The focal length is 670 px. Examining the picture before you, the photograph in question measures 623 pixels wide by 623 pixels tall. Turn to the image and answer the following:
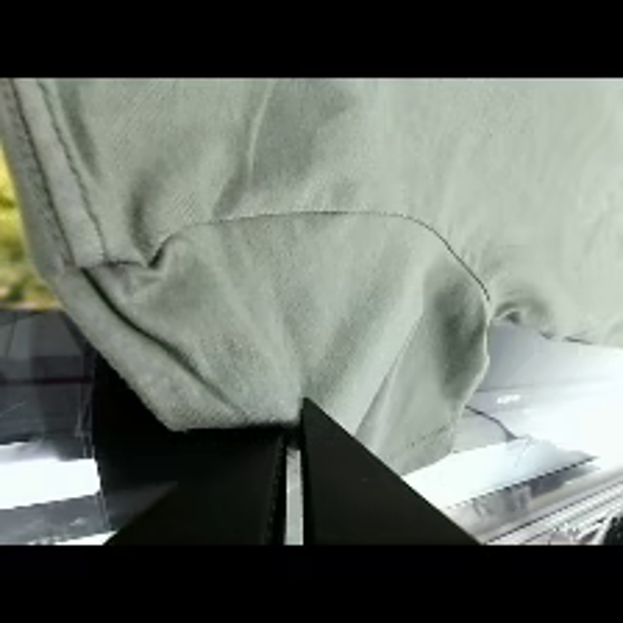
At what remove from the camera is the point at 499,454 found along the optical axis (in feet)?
1.409

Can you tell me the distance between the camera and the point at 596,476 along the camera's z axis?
1.986 feet

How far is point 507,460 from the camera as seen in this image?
44.2 centimetres

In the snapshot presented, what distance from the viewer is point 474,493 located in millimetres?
432

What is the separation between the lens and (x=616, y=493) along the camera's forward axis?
2.034 feet

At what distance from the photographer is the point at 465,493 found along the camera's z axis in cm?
42.4

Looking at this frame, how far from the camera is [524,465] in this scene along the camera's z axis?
0.464 m

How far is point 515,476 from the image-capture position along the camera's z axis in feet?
1.517

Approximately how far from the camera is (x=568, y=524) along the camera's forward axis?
1.818ft

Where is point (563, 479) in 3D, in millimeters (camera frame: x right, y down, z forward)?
(226, 131, 550)
